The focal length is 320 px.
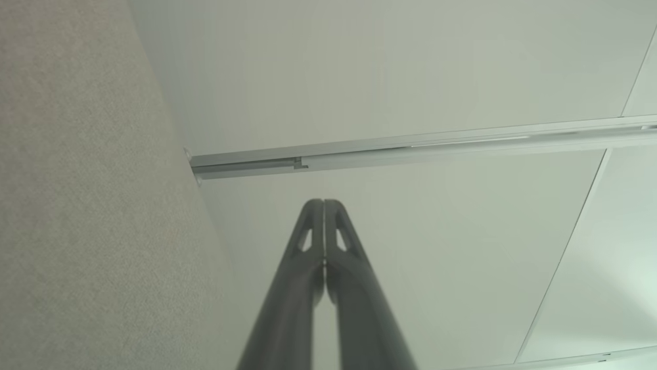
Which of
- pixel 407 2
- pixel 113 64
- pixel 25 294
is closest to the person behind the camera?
pixel 25 294

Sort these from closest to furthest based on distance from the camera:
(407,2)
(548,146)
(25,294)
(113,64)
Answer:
(25,294), (113,64), (407,2), (548,146)

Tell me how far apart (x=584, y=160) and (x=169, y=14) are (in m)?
0.868

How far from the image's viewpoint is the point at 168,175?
0.331m

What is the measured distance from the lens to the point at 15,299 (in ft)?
0.512

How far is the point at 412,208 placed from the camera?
76.5cm

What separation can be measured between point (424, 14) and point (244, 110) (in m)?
0.367

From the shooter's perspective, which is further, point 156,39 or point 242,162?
point 242,162

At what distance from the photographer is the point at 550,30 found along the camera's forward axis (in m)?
0.523

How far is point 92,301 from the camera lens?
0.207m

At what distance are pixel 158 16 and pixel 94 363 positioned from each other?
1.745 feet

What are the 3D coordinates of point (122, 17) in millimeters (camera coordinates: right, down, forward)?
(-179, -145, 269)

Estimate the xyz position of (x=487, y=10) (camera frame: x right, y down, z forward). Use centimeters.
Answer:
(26.0, -28.5, 51.1)

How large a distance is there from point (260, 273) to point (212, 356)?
519mm

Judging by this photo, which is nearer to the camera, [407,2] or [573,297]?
[407,2]

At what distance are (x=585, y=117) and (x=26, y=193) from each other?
79.9 centimetres

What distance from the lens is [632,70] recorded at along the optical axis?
56.0 cm

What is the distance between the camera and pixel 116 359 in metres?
0.226

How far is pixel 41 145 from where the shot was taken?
0.579ft

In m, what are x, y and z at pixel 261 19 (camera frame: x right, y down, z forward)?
(-0.113, -0.280, 0.533)

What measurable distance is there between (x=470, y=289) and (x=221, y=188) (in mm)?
718

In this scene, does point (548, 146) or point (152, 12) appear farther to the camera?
point (548, 146)

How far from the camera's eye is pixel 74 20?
20.8 centimetres
